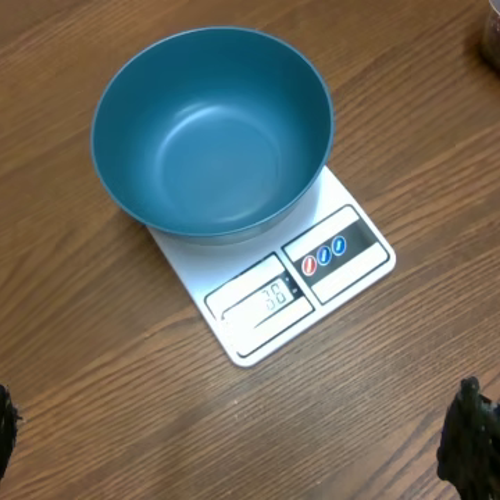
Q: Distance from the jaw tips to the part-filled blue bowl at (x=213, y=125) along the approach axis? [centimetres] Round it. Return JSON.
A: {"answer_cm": 32}
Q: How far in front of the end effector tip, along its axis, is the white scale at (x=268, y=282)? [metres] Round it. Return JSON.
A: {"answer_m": 0.23}
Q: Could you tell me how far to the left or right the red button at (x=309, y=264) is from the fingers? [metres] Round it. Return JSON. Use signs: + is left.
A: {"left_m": -0.06}
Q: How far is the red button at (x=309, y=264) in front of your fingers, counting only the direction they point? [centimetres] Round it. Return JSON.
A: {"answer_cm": 24}
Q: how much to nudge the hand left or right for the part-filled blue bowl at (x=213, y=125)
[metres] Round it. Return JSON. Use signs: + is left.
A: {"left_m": 0.02}
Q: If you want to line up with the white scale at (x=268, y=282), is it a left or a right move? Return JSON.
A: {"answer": "right"}
